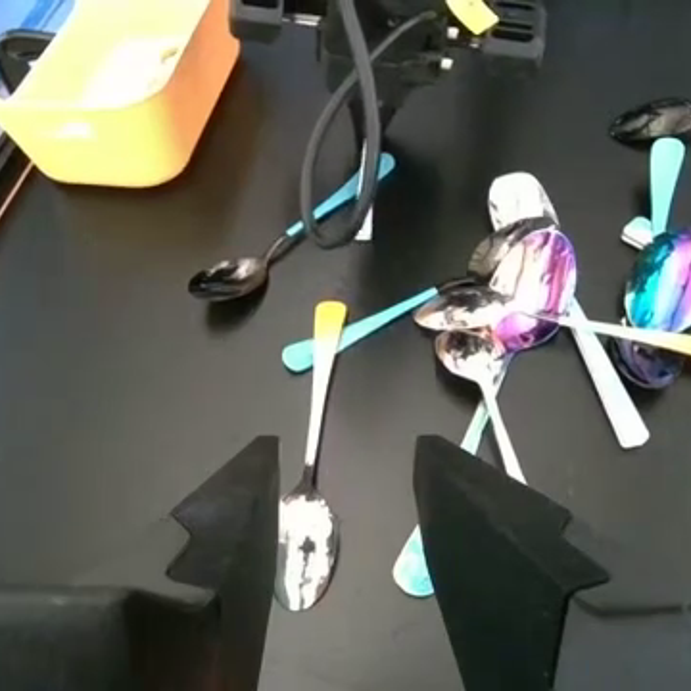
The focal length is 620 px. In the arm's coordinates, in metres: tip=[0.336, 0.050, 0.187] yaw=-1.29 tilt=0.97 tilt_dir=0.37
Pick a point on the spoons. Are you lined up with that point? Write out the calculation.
Spoons: pixel (511, 315)
Spot straight below the gripper: (375, 652)
Error right in the picture ~ 0.086 m
Error up in the picture ~ 0.156 m
Picture right, in the arm's axes = (cos(yaw), sin(yaw)) = (cos(-1.29), sin(-1.29)) = (0.277, -0.961)
Picture up, in the arm's axes = (-sin(yaw), cos(yaw)) = (0.961, 0.277)
Move = error right * picture right + error up * picture up = 0.086 * (0.277, -0.961) + 0.156 * (0.961, 0.277) = (0.174, -0.039) m
Goal = tip + move = (0.336, 0.050) + (0.174, -0.039) = (0.510, 0.011) m
Length of the move = sqrt(0.174**2 + (-0.039)**2) = 0.178 m
Lined up (within 0.02 m)? 0.178 >= 0.02, so no
